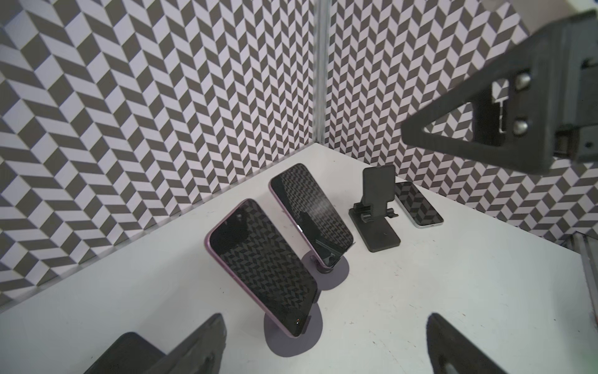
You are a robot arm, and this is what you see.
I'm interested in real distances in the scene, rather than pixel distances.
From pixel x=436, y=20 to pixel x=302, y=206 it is 0.478 m.
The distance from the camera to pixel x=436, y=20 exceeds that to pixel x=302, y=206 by 0.133 m.
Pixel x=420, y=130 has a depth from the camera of 0.145 m.
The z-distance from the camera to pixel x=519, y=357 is 0.286 m.
